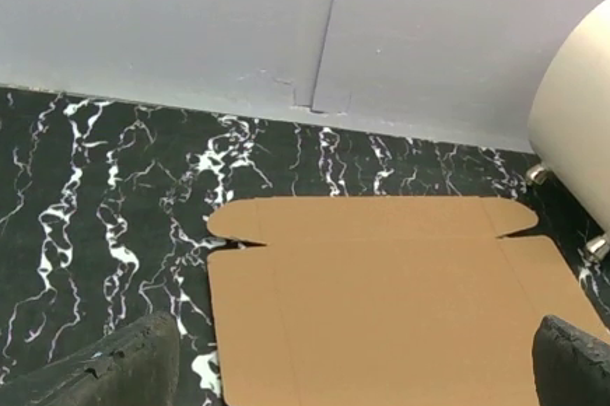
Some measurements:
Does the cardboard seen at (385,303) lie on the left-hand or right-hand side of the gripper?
Hmm, right.
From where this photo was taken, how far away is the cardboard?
About 0.559 meters from the camera.
